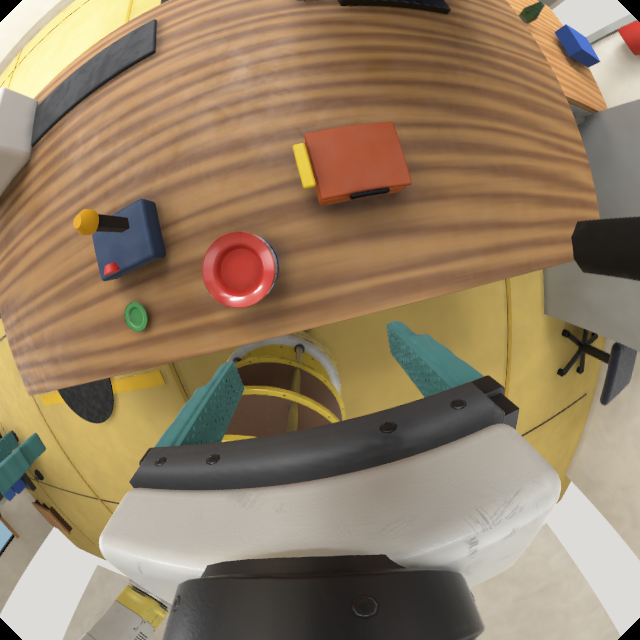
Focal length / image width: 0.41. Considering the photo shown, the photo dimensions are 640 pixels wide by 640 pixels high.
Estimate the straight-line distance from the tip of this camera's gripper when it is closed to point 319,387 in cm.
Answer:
80.3

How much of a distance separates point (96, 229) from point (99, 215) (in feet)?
0.07

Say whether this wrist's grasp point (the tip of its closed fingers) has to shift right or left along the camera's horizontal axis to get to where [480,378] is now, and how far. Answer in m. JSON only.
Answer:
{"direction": "right", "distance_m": 0.065}

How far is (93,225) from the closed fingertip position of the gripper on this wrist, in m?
0.30

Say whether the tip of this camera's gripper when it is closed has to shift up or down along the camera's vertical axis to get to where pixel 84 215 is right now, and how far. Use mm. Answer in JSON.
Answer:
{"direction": "up", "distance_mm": 148}

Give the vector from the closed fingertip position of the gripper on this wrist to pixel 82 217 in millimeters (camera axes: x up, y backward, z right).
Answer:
(145, -15, -268)

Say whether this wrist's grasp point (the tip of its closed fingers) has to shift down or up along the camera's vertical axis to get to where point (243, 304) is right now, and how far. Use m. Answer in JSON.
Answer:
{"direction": "up", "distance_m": 0.049}

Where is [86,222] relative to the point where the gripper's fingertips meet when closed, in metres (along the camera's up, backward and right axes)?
(0.140, -0.021, -0.265)

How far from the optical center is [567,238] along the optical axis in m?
0.42

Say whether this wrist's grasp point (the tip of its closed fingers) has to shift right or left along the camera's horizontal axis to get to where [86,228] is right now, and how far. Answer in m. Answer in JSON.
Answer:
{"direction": "left", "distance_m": 0.267}

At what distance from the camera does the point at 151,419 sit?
4.859 ft

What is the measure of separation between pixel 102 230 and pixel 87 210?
0.150 feet

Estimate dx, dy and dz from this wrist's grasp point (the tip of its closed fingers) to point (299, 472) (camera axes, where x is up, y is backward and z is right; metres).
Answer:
(-0.009, 0.128, 0.000)

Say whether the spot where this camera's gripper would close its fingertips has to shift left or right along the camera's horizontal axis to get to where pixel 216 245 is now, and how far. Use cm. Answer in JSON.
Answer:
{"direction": "left", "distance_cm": 14.3}

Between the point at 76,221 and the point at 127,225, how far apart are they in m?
0.10

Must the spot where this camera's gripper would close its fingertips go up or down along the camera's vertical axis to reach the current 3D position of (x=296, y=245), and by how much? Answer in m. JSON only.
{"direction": "up", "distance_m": 0.149}

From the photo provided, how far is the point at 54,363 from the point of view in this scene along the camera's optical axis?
0.45 m

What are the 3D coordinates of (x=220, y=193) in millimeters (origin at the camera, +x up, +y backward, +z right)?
(214, -388, -168)

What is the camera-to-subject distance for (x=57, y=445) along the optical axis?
1.59m

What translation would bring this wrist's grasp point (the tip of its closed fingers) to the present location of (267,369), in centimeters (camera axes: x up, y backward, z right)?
(-15.2, -74.6, -18.5)
